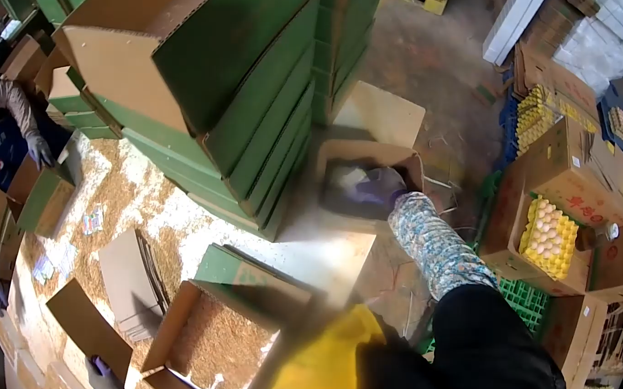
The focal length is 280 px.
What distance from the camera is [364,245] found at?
69.4cm

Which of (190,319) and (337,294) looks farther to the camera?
(337,294)

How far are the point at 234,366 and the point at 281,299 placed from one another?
0.634 feet

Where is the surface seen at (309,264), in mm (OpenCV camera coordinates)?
(-6, 176, 693)

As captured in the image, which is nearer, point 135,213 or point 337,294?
point 337,294

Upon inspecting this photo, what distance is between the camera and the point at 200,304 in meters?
0.543

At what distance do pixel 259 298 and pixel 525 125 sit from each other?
172.7cm

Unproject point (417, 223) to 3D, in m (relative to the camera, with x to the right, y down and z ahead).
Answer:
(0.185, 0.053, 0.469)

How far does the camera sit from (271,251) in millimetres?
711

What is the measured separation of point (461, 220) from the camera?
4.787 feet

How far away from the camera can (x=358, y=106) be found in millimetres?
801

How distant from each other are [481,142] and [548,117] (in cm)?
52.8

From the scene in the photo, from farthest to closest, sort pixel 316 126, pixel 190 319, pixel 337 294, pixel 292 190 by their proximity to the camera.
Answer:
pixel 316 126 → pixel 292 190 → pixel 337 294 → pixel 190 319

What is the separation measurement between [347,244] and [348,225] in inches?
2.00

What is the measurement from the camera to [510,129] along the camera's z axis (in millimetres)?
1448

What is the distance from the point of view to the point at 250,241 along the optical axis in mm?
726

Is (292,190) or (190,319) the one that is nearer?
(190,319)

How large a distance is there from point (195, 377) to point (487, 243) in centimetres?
128.7

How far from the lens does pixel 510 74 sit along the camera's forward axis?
1.708 metres

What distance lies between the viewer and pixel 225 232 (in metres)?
0.733

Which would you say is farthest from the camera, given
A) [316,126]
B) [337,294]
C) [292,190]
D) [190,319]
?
[316,126]

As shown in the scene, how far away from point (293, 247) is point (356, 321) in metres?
0.257

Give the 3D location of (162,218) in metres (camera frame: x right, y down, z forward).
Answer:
(-0.441, 0.078, 0.745)
